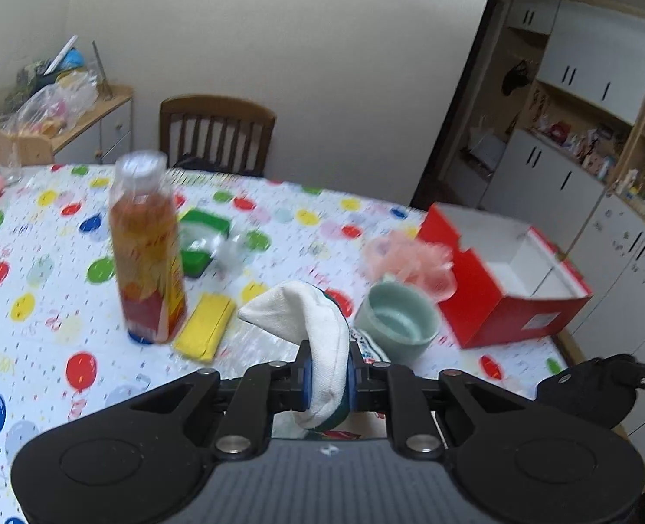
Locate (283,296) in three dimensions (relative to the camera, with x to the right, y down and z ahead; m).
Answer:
(-0.019, 0.016, 0.154)

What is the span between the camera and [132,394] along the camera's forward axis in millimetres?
252

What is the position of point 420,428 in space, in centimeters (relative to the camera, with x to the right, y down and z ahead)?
(2.2, 3.7, 6.3)

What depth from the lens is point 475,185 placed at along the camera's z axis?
2.683 metres

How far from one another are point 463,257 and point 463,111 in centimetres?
300.3

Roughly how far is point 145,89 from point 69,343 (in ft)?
3.624

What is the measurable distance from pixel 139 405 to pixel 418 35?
140.4 cm

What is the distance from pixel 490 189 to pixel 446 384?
9.425 ft

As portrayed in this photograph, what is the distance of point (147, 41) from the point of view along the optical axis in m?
0.853

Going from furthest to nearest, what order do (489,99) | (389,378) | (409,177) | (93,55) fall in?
1. (489,99)
2. (409,177)
3. (93,55)
4. (389,378)

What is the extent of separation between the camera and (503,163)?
2317 millimetres

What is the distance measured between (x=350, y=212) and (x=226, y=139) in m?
0.790

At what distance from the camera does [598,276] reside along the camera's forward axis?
145.4cm

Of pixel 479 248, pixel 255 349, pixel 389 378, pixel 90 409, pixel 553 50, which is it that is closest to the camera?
pixel 389 378

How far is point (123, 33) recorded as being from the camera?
2.620ft

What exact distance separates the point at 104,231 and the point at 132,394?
0.912ft

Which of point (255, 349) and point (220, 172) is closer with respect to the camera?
point (255, 349)

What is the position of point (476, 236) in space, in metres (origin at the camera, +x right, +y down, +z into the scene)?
(0.287, -0.050, 0.560)

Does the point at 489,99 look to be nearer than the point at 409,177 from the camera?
No

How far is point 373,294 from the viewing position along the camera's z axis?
354 mm

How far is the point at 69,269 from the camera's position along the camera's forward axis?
0.339 meters

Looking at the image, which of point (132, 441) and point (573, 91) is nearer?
point (132, 441)

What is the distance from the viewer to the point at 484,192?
101.48 inches
